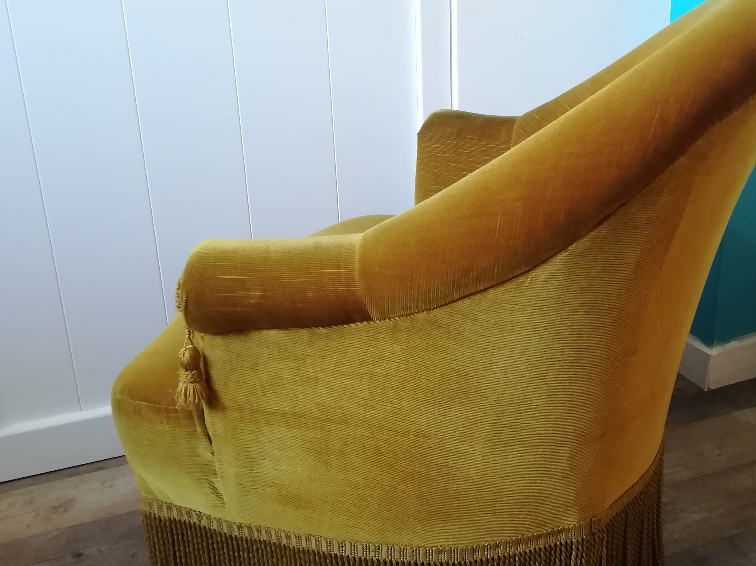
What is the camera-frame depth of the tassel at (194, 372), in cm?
86.7
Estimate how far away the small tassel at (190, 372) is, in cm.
86.7
